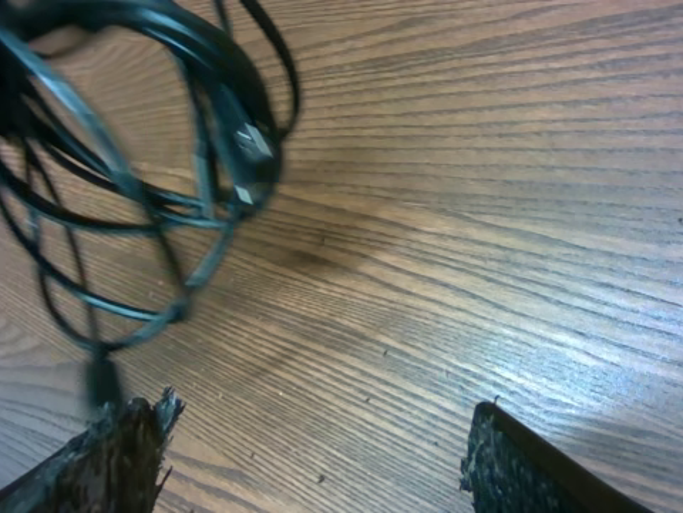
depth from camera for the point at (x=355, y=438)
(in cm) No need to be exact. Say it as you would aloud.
Twenty-two centimetres

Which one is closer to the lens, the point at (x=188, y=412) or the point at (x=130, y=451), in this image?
The point at (x=130, y=451)

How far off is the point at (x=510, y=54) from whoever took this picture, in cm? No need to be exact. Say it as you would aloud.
Twenty-five centimetres

